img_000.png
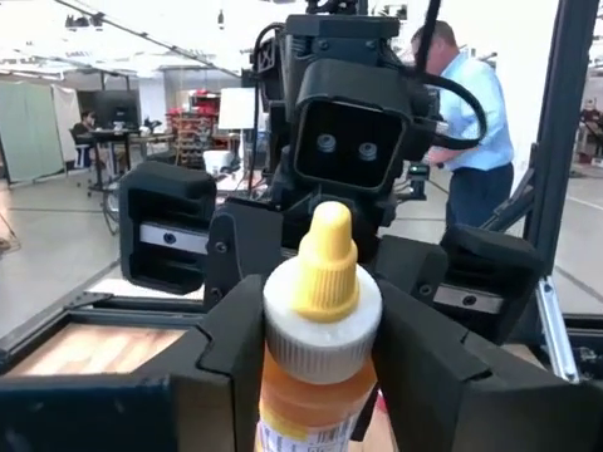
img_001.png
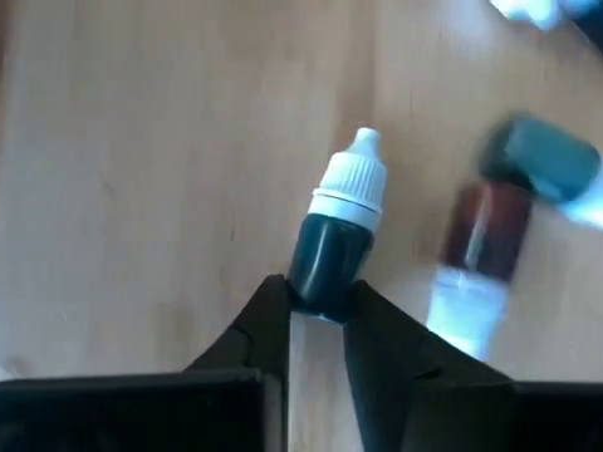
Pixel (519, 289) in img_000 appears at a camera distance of 18 cm.
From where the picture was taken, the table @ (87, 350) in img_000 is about 59 cm away.
